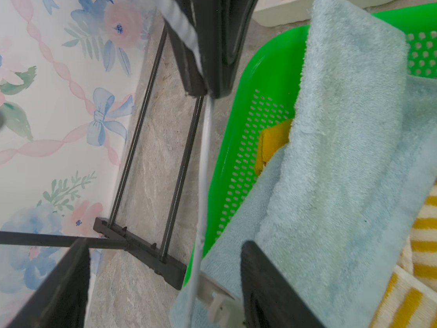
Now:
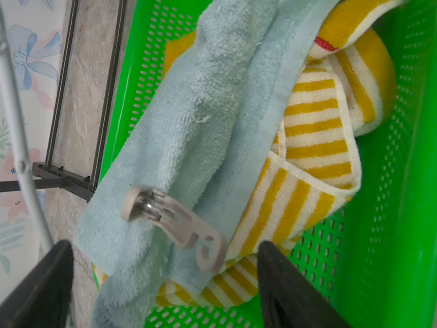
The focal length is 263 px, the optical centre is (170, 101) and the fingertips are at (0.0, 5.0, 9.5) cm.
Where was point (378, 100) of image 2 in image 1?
out of view
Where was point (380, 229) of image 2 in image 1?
out of view
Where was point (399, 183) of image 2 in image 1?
out of view
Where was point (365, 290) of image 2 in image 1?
out of view
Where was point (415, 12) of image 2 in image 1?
out of view
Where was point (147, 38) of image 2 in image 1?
[245, 125]
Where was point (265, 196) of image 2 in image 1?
[394, 317]
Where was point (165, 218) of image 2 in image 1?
out of view
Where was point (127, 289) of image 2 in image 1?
out of view
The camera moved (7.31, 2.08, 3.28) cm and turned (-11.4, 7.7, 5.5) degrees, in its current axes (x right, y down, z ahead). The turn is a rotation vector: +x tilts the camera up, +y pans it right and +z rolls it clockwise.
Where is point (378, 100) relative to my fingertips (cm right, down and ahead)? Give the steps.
In image 1: out of view, so can't triangulate
Depth ≈ 18.9 cm
Right of the camera = (x - centre x) · depth / focal length = (378 - 170) · 18.9 / 263 = 14.9 cm
Down from the camera = (y - centre y) · depth / focal length = (100 - 101) · 18.9 / 263 = -0.1 cm
From the fingertips = (right, down, depth) - fingertips = (14.9, -0.1, 18.9) - (0.0, 5.0, 9.5) = (14.9, -5.1, 9.4) cm
Between the fingers? no
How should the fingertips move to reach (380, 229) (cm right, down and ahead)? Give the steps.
In image 1: out of view, so can't triangulate
Depth ≈ 17.2 cm
Right of the camera ≈ 13.7 cm
Down from the camera ≈ 7.8 cm
From the fingertips = (right, down, depth) - fingertips = (13.7, 7.8, 17.2) - (0.0, 5.0, 9.5) = (13.7, 2.8, 7.7) cm
Between the fingers? no
